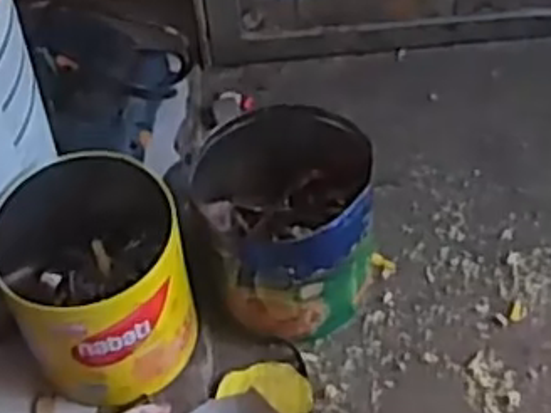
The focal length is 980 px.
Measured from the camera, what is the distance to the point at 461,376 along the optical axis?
2.731 feet

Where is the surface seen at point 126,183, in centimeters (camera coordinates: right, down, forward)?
(-13.2, -2.0, 86.7)

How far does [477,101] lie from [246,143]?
29.3 centimetres

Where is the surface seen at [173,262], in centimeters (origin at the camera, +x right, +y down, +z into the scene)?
(-7.7, 4.3, 74.5)

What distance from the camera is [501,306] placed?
2.860ft

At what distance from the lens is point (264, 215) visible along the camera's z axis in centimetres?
84.4

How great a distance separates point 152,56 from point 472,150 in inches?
13.00

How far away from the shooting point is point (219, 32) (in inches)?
40.59

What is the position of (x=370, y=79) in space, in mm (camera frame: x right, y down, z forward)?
(102, -136, 1072)

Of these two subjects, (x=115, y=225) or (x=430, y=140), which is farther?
(x=430, y=140)

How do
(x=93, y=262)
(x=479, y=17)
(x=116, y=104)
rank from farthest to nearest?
(x=479, y=17)
(x=116, y=104)
(x=93, y=262)

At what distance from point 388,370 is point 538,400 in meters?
0.123

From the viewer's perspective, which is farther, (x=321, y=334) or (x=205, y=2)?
(x=205, y=2)

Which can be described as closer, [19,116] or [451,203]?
[19,116]

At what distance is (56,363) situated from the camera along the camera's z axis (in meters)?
0.783

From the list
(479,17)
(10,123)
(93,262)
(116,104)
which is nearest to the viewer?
(10,123)

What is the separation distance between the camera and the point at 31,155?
0.798 metres

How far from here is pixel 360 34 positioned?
105.5cm

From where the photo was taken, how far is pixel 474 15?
1.047 meters

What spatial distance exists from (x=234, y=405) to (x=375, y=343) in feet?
0.446

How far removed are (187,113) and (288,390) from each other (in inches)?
13.09

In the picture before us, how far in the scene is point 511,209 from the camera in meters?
0.930

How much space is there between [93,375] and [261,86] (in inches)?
15.61
